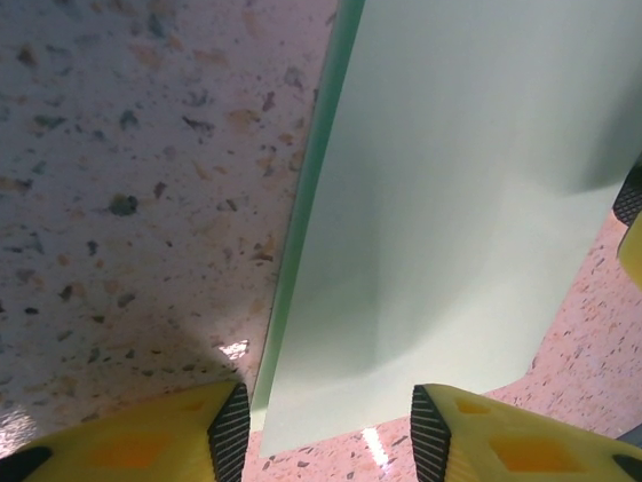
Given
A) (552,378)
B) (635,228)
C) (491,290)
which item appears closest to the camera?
(635,228)

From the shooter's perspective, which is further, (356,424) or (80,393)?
(356,424)

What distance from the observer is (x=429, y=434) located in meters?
0.079

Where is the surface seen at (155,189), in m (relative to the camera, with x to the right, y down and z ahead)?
(-0.024, -0.007, 0.064)

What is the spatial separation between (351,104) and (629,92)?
74mm

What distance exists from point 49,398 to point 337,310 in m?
0.053

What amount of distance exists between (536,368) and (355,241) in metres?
0.106

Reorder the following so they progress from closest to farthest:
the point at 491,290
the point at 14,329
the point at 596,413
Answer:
the point at 14,329 → the point at 491,290 → the point at 596,413

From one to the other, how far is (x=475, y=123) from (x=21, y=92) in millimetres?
72

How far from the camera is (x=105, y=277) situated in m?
0.067

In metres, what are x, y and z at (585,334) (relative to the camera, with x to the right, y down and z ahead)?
(0.095, 0.034, 0.159)

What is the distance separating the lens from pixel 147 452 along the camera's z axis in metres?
0.066

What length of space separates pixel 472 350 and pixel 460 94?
0.253ft

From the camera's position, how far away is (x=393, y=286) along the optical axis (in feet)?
0.320

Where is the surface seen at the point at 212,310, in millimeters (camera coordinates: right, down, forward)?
(-19, 12, 79)

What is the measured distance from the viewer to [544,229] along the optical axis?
113 mm

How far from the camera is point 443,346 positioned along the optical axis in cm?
11.9

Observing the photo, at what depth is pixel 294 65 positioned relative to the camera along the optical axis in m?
0.064

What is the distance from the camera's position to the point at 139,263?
68 millimetres

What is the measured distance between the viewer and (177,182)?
6.5 centimetres

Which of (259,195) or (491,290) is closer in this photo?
(259,195)

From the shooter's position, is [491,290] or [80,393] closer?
[80,393]

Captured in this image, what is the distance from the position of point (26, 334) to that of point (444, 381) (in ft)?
0.343
